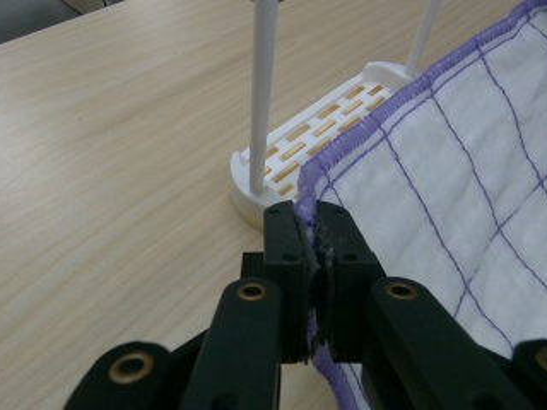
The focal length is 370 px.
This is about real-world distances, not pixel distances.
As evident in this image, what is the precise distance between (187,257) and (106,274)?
0.135 ft

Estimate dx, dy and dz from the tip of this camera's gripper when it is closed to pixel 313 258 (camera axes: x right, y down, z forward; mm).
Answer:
(0, 6, -22)

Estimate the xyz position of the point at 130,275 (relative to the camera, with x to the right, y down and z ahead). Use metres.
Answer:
(-0.073, 0.037, 0.191)

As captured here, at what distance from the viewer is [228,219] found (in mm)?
215

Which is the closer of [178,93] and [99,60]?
[178,93]

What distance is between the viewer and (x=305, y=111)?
0.253 metres

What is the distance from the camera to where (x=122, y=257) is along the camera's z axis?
19.7 cm

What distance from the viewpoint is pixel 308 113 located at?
252mm

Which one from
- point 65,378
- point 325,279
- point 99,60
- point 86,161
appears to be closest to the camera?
point 325,279

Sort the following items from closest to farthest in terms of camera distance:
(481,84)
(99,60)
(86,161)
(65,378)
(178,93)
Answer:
(65,378) → (481,84) → (86,161) → (178,93) → (99,60)

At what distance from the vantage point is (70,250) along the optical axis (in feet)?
0.650

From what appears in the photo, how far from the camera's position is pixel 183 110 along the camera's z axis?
0.271 meters

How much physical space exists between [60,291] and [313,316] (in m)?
0.151

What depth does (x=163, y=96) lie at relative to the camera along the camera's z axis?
27.9 centimetres

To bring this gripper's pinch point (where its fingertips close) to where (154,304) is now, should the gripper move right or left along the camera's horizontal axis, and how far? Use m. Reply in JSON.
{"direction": "left", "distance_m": 0.068}

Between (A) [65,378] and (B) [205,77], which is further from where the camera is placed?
(B) [205,77]

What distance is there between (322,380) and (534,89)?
7.56 inches

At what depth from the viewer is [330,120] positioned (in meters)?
0.253

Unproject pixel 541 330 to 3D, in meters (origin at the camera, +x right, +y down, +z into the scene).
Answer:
(0.132, 0.062, 0.182)

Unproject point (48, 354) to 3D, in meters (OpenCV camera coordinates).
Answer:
(-0.101, 0.067, 0.166)

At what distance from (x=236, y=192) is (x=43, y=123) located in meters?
0.158

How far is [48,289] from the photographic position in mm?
184

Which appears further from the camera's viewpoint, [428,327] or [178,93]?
[178,93]

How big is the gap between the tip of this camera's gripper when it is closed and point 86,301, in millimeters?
128

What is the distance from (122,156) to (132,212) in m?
0.047

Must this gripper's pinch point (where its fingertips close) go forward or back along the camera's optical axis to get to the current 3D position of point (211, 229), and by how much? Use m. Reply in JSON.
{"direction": "forward", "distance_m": 0.096}

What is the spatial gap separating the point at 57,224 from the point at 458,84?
0.228 m
